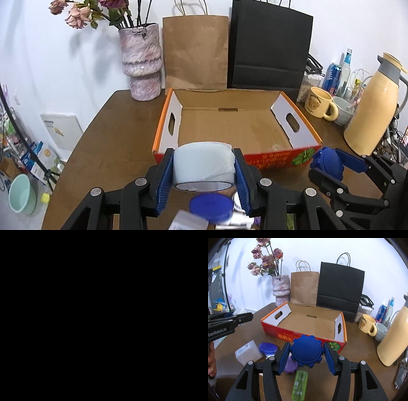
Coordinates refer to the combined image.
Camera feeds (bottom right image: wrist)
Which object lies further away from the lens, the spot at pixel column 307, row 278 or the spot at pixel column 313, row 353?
The spot at pixel column 307, row 278, by depth.
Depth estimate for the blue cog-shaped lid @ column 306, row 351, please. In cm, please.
Looks like 10.2 centimetres.
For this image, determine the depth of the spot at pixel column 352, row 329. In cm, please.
36.4 centimetres, roughly.
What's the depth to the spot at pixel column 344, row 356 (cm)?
It's about 23.4 centimetres away.
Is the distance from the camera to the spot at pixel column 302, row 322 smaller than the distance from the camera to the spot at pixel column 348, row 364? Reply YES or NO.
NO
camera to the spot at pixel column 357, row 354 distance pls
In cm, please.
Maybe 23.4 centimetres.
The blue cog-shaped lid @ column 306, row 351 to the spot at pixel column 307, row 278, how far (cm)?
I'd say 45.2 centimetres.
